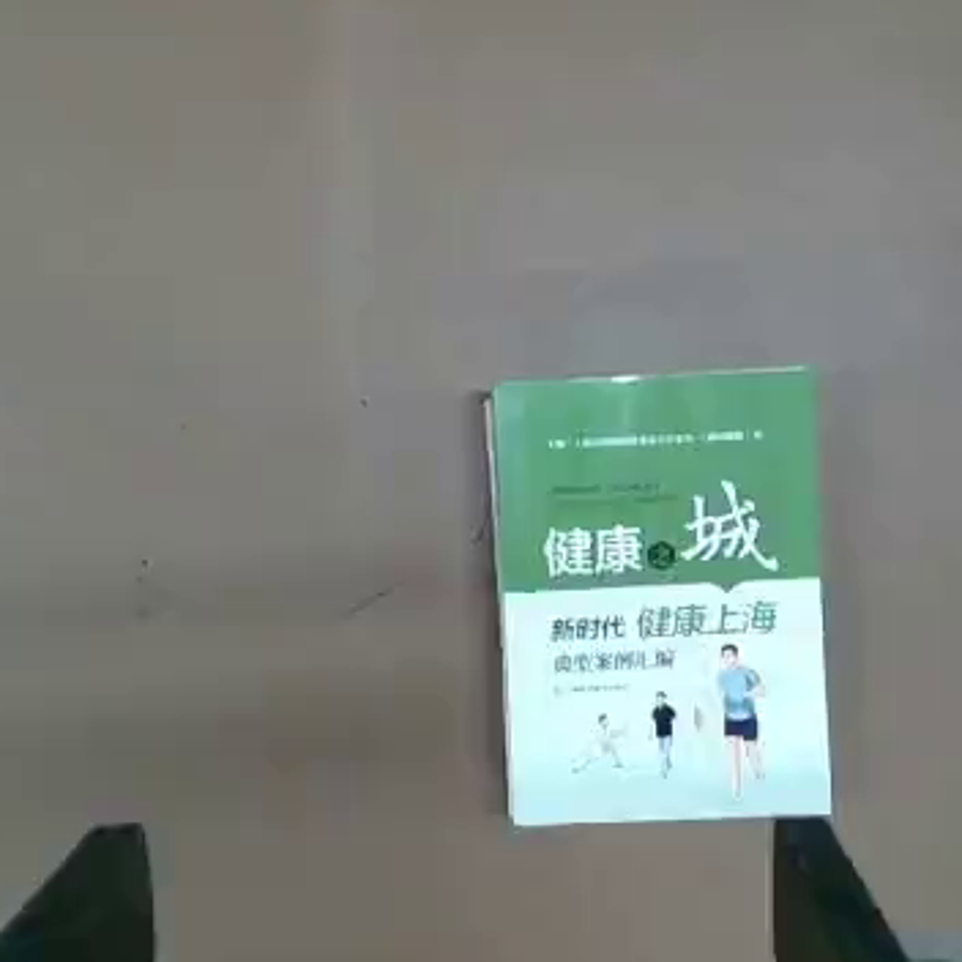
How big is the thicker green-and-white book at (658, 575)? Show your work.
Physical size ≈ 24.1 cm
Endpoints: (649, 377), (670, 822)
Size in the image = √((670 - 649)² + (822 - 377)²) = 445 px
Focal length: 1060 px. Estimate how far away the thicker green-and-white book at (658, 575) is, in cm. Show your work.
Distance from the camera = focal length · physical size / size in the image = 1060 · 24.1 / 445 = 57.4 cm
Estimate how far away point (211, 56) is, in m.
0.60
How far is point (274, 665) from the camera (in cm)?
60.7
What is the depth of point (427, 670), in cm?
60.9
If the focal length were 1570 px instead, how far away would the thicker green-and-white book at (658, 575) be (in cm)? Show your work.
Distance from the camera = focal length · physical size / size in the image = 1570 · 24.1 / 445 = 85.0 cm
